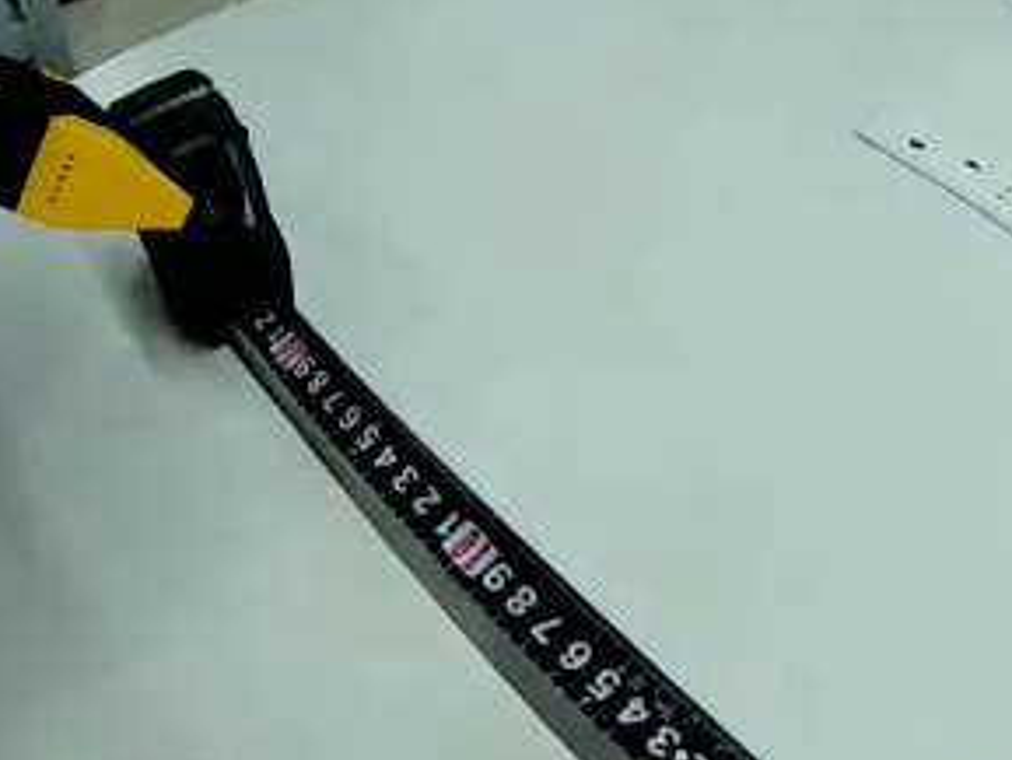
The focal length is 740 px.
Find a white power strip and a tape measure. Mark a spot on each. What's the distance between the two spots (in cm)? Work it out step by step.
White power strip: pixel (1006, 201), depth ≈ 33.3 cm
Tape measure: pixel (593, 684), depth ≈ 17.1 cm
Difference in the image plane ≈ 30.3 cm
Depth difference = 33.3 - 17.1 = 16.2 cm
Total distance = √(difference in the image plane² + depth difference²) = √(30.3² + 16.2²) = 34.4 cm
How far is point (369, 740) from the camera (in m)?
0.172
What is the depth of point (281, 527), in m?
0.207
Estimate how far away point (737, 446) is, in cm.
22.9
